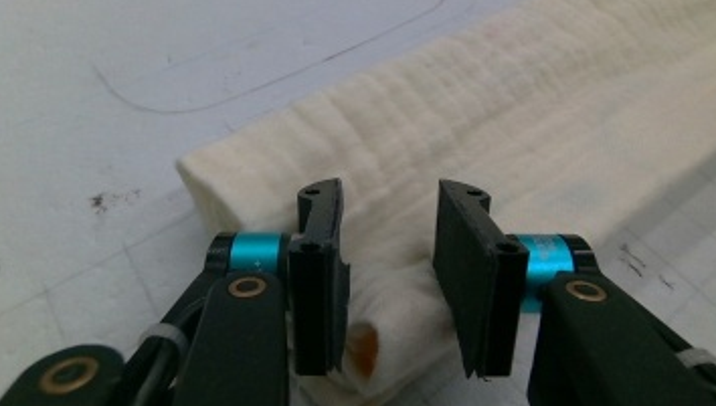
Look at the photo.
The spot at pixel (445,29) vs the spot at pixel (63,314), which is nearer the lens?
spot at pixel (63,314)
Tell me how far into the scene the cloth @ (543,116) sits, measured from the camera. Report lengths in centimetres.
13
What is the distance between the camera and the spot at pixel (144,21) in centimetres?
16
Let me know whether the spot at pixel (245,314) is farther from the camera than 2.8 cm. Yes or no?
Yes
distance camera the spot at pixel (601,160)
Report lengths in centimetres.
12
